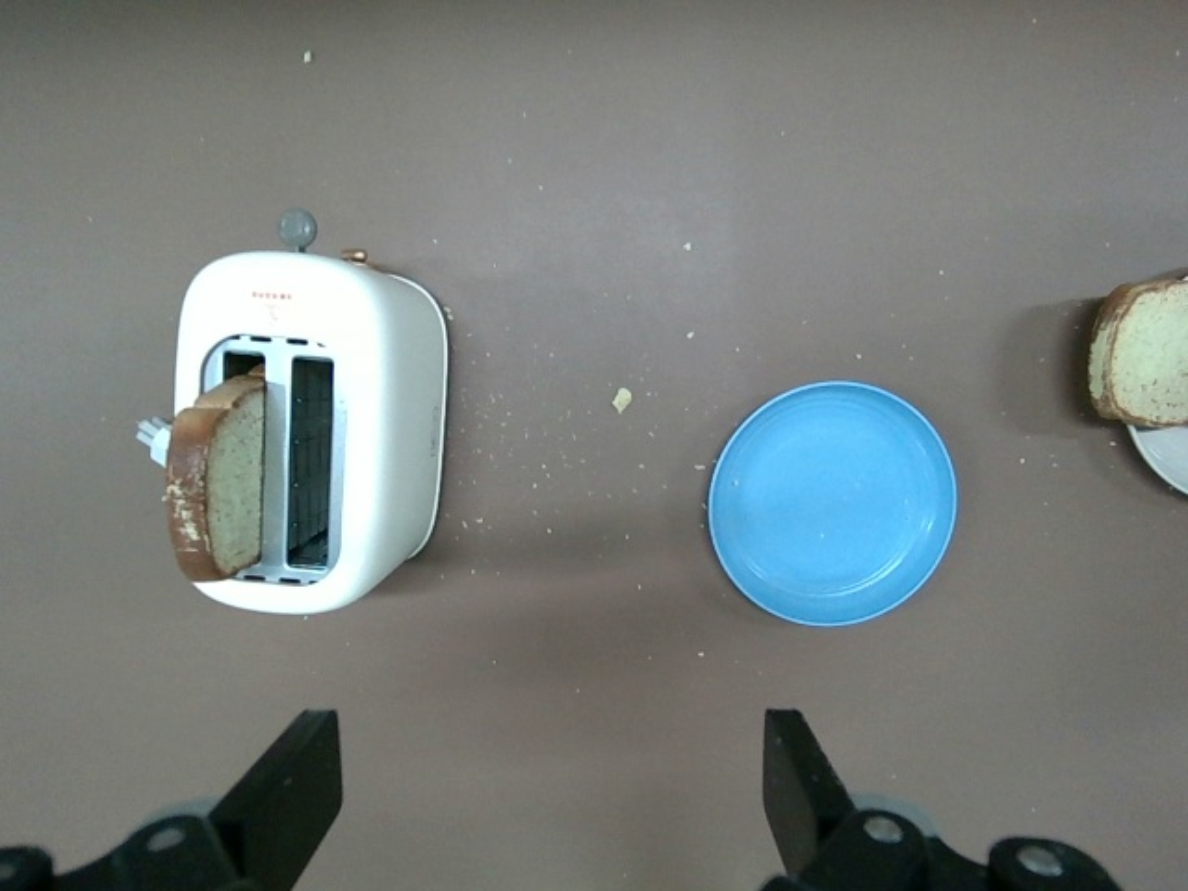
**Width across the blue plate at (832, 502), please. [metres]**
0.199

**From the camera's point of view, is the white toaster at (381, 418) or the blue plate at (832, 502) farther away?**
blue plate

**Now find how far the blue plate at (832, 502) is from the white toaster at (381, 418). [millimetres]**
362

